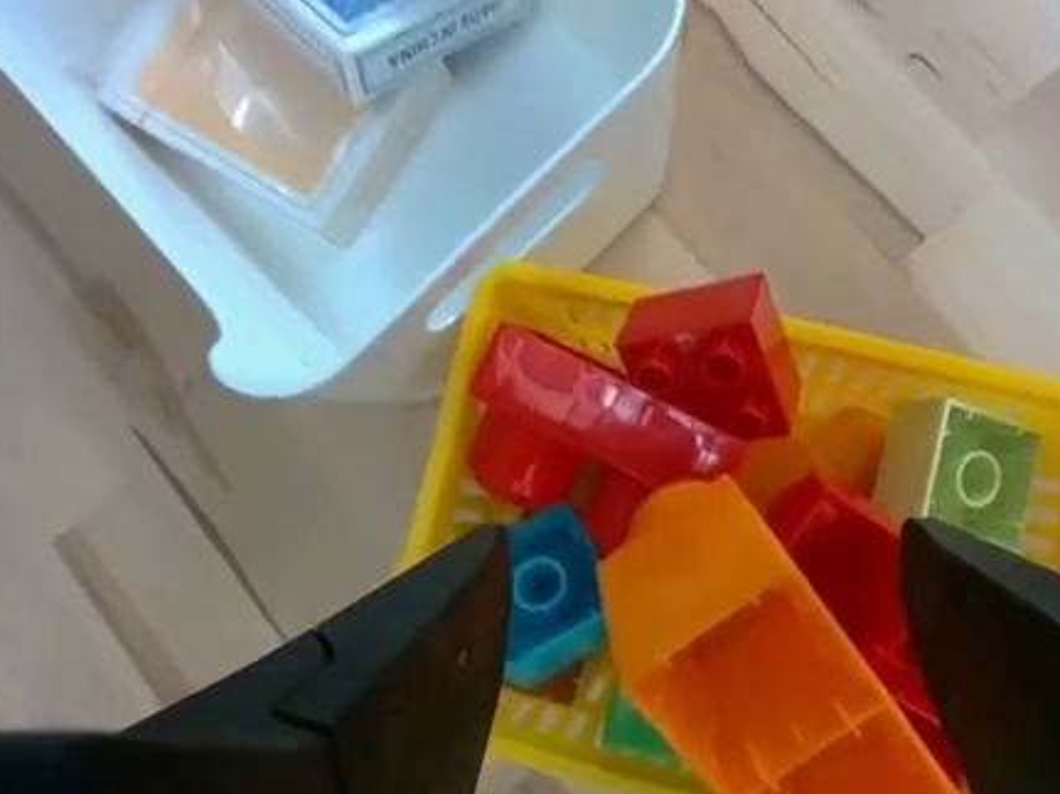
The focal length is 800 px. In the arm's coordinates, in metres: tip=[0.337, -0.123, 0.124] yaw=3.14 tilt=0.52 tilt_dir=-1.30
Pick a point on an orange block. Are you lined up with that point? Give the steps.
Orange block: at (746, 679)
Where the gripper would land: (728, 564)
Error right in the image ≈ 0.002 m
Error up in the image ≈ -0.018 m
Image right, in the arm's axes = (cos(yaw), sin(yaw)) = (cos(3.14), sin(3.14)) = (-1.000, 0.002)
Image up, in the arm's axes = (-sin(yaw), cos(yaw)) = (-0.002, -1.000)
Move = error right × image right + error up × image up = 0.002 × (-1.000, 0.002) + (-0.018) × (-0.002, -1.000) = (-0.002, 0.018) m
Target = tip + move = (0.337, -0.123) + (-0.002, 0.018) = (0.335, -0.105) m
Distance to move = √((-0.002)² + 0.018²) = 0.018 m
Lined up (within 0.02 m)? 0.018 < 0.02, so yes
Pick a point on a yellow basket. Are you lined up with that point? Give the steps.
Yellow basket: at (866, 372)
Where the gripper would land: (728, 564)
Error right in the image ≈ 0.029 m
Error up in the image ≈ 0.042 m
Image right, in the arm's axes = (cos(yaw), sin(yaw)) = (cos(3.14), sin(3.14)) = (-1.000, 0.002)
Image up, in the arm's axes = (-sin(yaw), cos(yaw)) = (-0.002, -1.000)
Move = error right × image right + error up × image up = 0.029 × (-1.000, 0.002) + 0.042 × (-0.002, -1.000) = (-0.029, -0.042) m
Target = tip + move = (0.337, -0.123) + (-0.029, -0.042) = (0.308, -0.165) m
Distance to move = √((-0.029)² + (-0.042)²) = 0.051 m
Lined up (within 0.02 m)? 0.051 ≥ 0.02, so no
